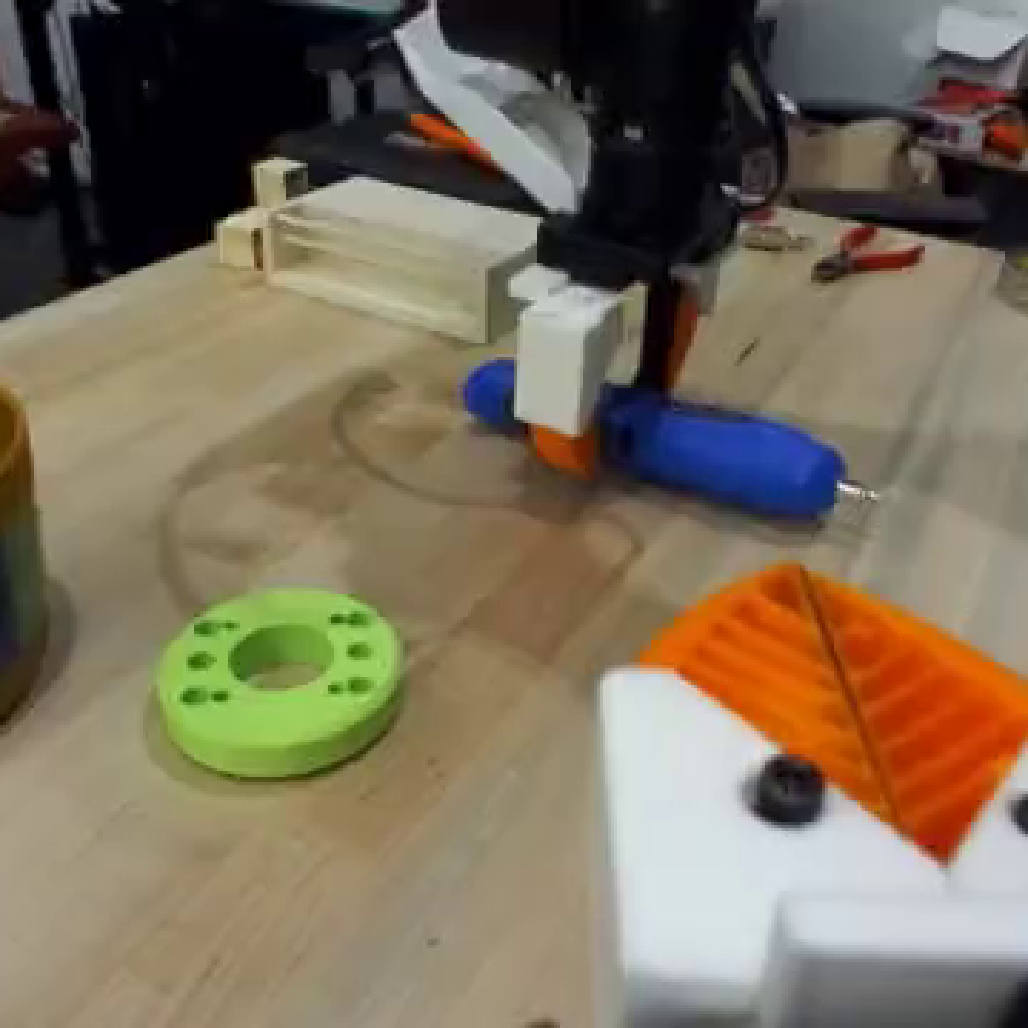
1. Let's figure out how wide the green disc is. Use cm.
8.4 cm
